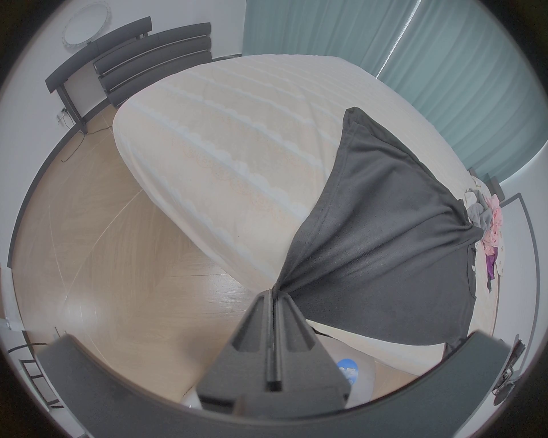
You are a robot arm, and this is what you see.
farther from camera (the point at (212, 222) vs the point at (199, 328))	the point at (199, 328)
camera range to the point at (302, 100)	25.2cm
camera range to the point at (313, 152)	19.7cm
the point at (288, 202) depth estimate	16.3cm
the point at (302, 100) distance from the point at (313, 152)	16.0cm
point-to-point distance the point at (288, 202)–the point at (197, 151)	13.2cm
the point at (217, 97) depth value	21.4cm
